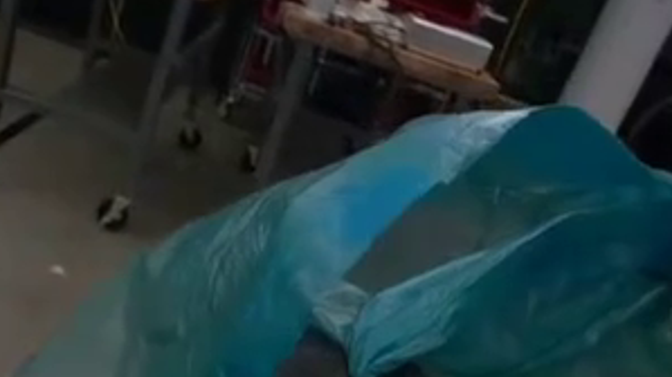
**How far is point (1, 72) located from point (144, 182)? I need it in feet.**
2.6

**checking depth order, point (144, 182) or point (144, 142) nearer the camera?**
point (144, 142)

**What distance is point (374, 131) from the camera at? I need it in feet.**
11.8

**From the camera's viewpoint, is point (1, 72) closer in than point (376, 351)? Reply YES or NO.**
NO

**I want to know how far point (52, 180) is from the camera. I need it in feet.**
9.4

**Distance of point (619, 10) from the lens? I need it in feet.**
18.5

